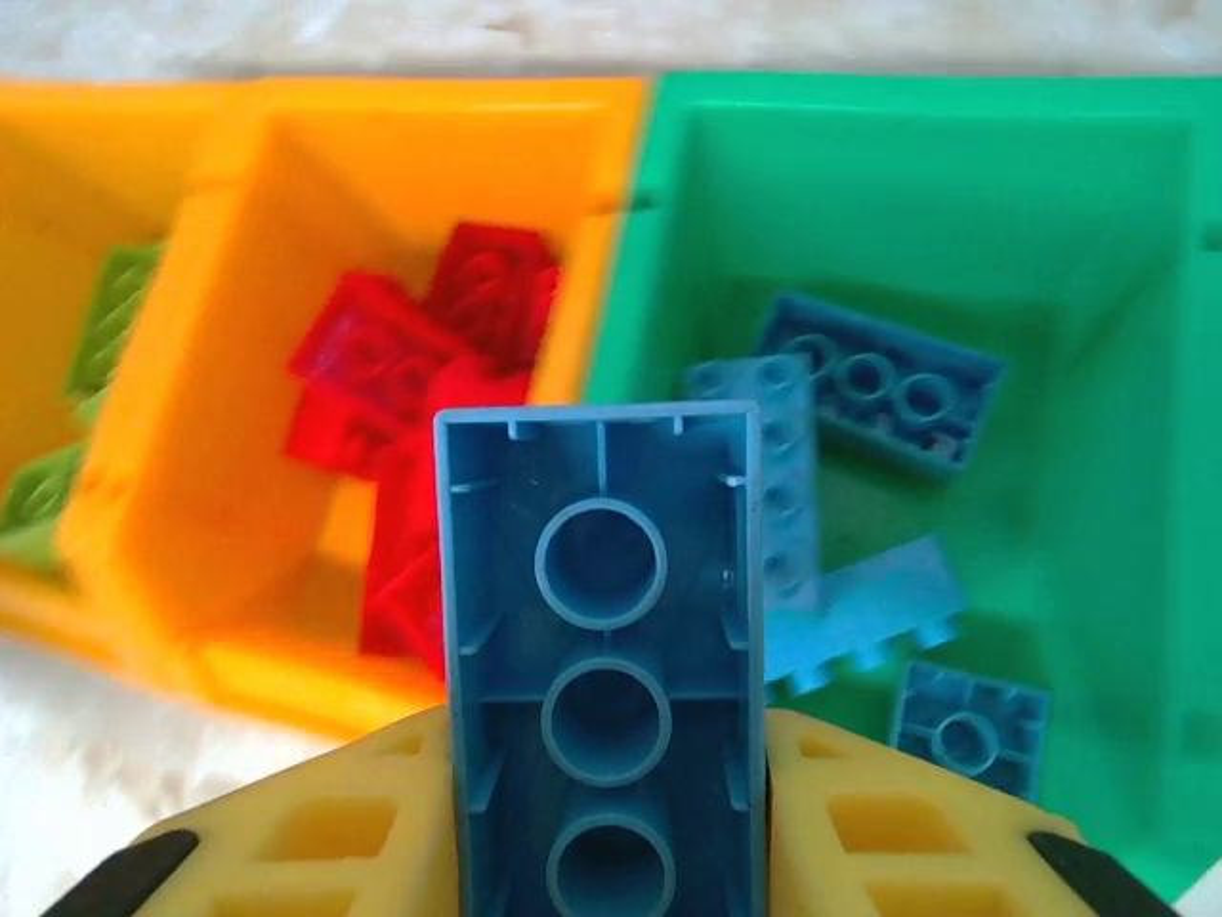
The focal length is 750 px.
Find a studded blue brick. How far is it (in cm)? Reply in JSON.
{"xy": [600, 526], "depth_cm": 8.3}
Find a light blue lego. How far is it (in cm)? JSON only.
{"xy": [898, 593], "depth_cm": 17.7}
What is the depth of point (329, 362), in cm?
21.5
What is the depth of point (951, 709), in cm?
17.8
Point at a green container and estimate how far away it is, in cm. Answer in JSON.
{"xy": [1028, 220], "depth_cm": 17.8}
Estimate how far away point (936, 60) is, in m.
0.246
